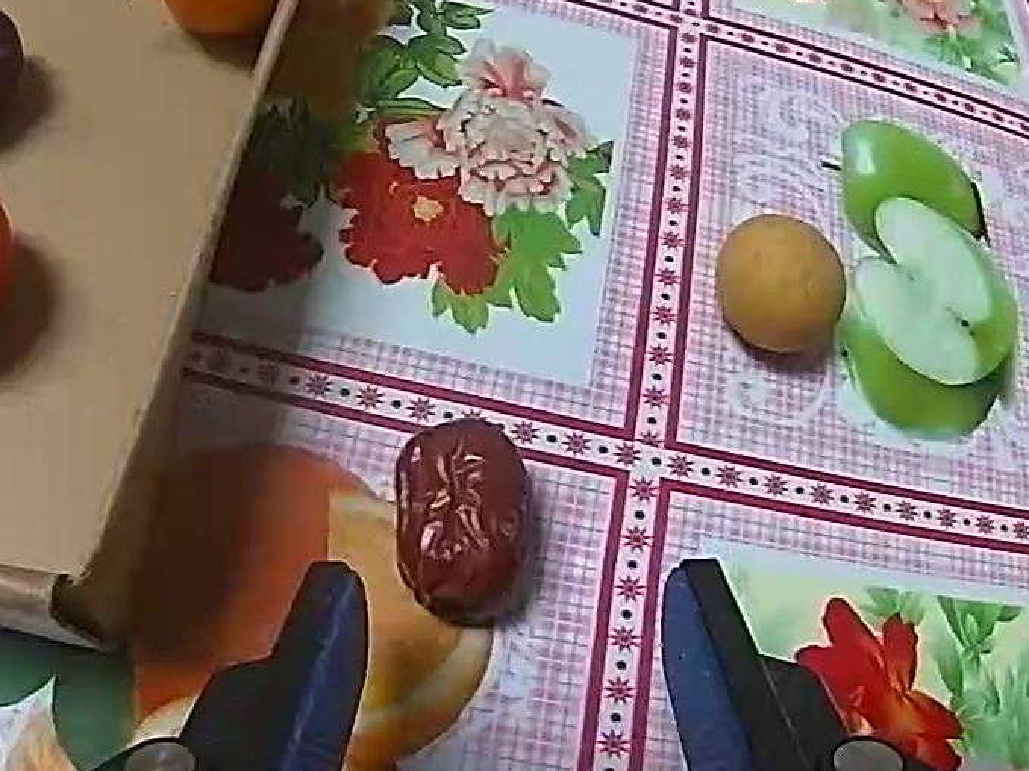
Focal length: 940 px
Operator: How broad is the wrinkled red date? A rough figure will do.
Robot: 0.02 m
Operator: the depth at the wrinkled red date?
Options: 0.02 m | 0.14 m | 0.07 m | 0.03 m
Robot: 0.14 m
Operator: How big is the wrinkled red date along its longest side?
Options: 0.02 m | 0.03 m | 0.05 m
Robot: 0.03 m
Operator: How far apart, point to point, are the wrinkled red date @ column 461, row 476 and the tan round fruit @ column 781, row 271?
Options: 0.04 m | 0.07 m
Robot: 0.07 m
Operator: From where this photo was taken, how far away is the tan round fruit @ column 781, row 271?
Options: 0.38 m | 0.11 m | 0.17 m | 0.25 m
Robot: 0.17 m
